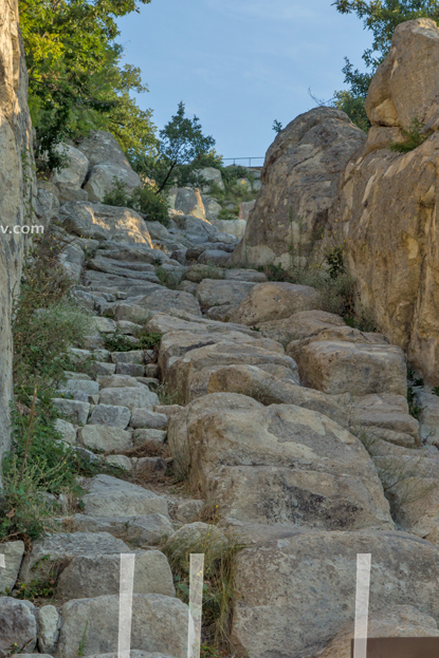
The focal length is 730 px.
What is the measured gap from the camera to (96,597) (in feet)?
10.7

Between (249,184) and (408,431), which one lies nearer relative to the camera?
(408,431)

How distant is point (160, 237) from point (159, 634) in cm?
1406

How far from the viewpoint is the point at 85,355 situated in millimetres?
7184

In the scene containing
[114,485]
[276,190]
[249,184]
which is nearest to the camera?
[114,485]

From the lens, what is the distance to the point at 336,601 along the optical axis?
354 centimetres

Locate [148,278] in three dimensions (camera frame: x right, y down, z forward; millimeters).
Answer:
(-1123, -797, 11580)

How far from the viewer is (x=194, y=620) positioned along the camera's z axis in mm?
3294

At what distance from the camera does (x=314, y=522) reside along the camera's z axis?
4.33 m

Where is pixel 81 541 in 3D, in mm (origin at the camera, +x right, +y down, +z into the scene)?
(-714, 1104, 3707)

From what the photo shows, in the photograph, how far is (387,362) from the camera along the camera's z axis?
7.03 metres

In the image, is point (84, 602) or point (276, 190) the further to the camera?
point (276, 190)

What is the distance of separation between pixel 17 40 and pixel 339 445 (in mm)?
4183

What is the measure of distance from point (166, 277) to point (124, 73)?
46.0 ft

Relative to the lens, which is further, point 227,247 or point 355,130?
point 227,247

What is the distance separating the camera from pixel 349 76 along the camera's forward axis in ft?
64.9

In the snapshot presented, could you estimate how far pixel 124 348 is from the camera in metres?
7.90

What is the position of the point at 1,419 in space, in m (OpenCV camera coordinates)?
(-1.29, 0.54, 4.27)

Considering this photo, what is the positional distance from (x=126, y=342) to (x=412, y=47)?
17.6 ft

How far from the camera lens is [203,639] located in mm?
3399

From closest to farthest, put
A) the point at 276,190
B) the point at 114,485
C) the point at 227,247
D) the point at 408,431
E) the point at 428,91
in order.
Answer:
the point at 114,485 < the point at 408,431 < the point at 428,91 < the point at 276,190 < the point at 227,247

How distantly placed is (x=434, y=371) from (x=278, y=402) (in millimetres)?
2297

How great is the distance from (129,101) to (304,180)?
12.2m
